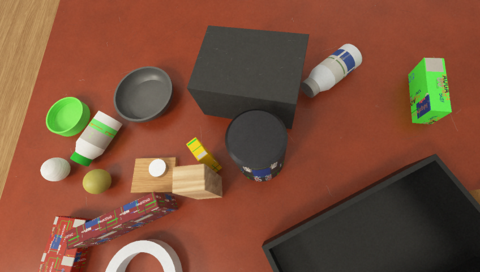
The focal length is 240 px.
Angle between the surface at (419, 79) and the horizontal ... 90°
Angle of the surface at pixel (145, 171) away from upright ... 90°
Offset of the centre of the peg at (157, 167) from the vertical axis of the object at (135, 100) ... 0.140m
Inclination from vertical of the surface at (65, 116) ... 90°
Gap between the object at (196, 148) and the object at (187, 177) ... 0.007m
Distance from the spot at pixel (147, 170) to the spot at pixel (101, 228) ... 0.106m
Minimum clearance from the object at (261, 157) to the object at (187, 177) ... 0.032m
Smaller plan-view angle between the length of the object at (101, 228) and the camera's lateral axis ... 23°
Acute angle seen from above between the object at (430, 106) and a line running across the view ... 82°
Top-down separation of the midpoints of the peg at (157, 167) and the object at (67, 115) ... 0.221m
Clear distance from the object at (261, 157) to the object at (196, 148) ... 0.026m
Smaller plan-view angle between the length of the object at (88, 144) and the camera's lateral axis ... 62°
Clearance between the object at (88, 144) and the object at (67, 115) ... 0.034m
